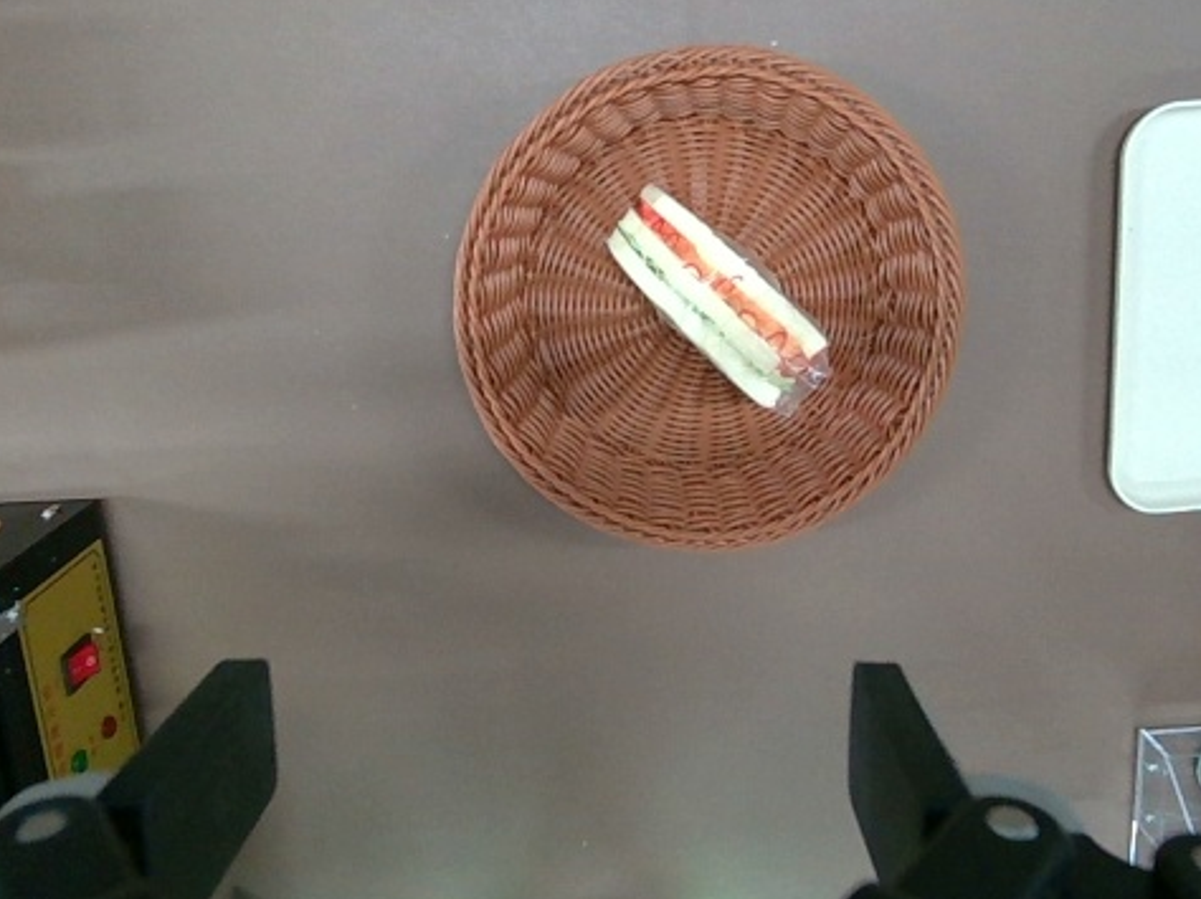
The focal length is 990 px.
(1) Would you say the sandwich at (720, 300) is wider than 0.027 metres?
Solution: Yep
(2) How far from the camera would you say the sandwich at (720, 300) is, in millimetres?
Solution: 522
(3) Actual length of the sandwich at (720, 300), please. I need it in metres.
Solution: 0.146
